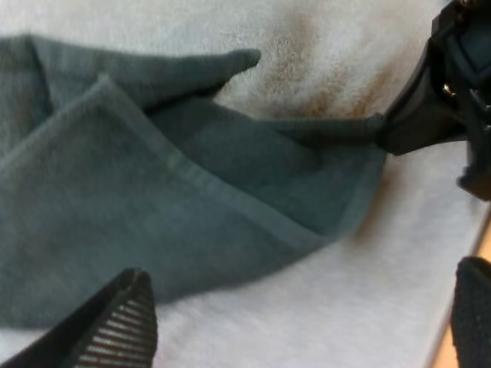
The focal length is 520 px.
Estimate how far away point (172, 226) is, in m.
0.32
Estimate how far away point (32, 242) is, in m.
0.30
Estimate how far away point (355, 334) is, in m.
0.34
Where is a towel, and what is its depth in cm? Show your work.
Location: (170, 206)
Opposite edges: (192, 56), (192, 292)
Apparent size = 292 - 56 = 236 px
Actual size: about 16.0 cm
Depth = focal length * actual size / apparent size = 520 * 16.0 / 236 = 35.3 cm
